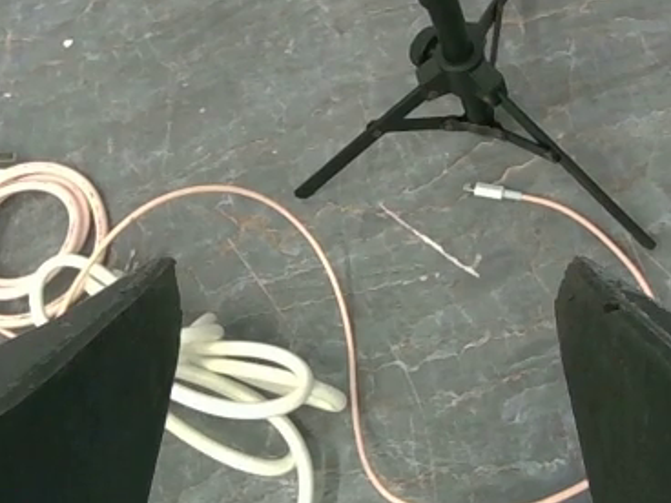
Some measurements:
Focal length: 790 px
farther from camera: pixel 374,164 than pixel 593,230?
yes

From this vantage point, how far off is pixel 464,476? No need to be exact.
~361 mm

what depth is pixel 188,214 at
No need to be exact.
~463 mm

please estimate depth for pixel 372,41
No need to be exact.
~464 mm

What depth does the camera see pixel 403,17 at? No need to be exact.
~462 mm

